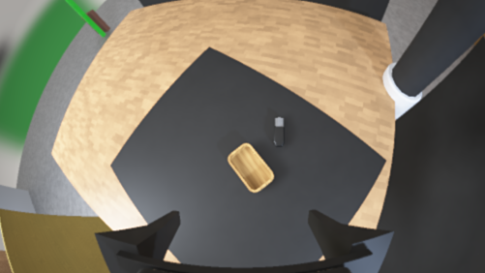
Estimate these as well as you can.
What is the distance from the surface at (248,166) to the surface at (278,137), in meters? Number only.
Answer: 0.061
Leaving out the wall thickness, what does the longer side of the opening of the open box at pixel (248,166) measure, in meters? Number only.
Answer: 0.062
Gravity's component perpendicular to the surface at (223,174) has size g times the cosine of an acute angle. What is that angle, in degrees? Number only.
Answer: 0
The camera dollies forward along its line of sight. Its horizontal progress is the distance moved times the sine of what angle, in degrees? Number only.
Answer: 21
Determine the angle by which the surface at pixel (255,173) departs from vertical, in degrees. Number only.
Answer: 90
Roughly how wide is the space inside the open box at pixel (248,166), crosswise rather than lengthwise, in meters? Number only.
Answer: 0.035
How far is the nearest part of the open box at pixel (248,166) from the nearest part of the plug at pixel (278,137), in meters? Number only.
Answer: 0.028
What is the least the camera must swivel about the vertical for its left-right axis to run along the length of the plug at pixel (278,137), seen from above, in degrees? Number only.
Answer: 86
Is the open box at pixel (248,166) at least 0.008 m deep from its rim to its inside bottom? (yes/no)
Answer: yes
